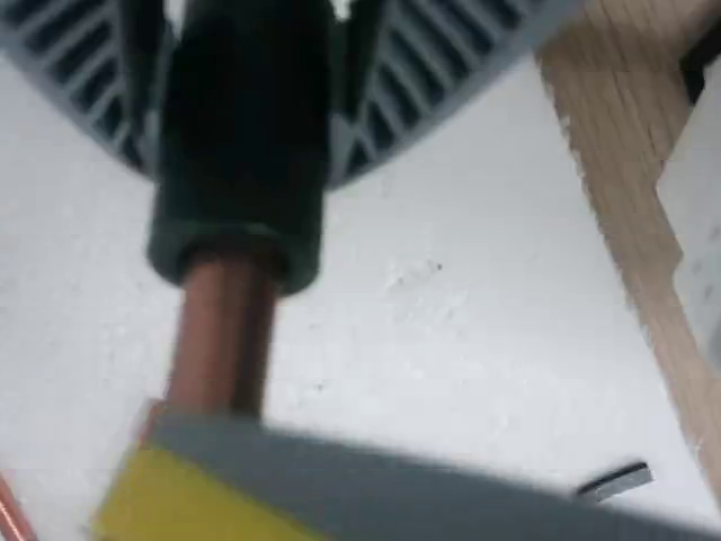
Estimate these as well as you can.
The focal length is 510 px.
Input: What's the distance to the point at (460, 417) from the camera position in metres? Reply in plain English.
Output: In this image, the depth of the point at (460, 417) is roughly 0.261m.
